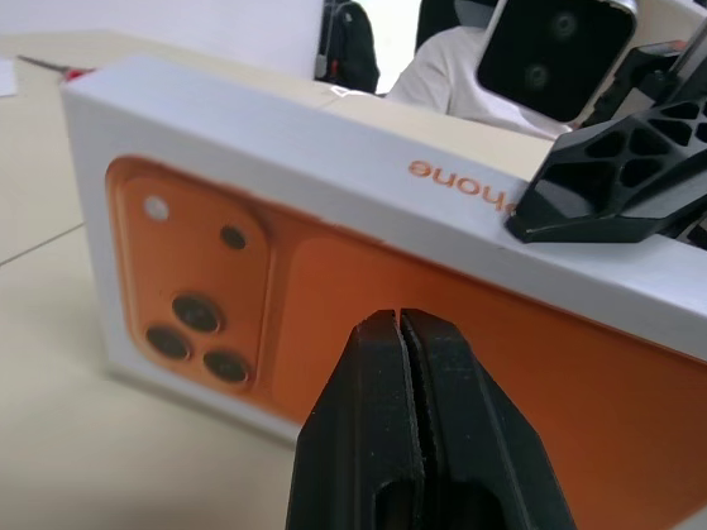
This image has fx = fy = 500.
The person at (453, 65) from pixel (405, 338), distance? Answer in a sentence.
The person at (453, 65) and pixel (405, 338) are 99.1 cm apart.
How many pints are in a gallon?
There are 8 pints in a gallon.
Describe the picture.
A white box with an orange phone pictured on it stands on a pale tabletop near black gripper jaws, with a backpack and someone in a light top in the background.
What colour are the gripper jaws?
Black
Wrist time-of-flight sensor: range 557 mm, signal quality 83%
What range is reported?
The reported range is 557 mm.
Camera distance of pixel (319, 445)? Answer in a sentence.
Looking through the camera, pixel (319, 445) is about 6.2 cm away.
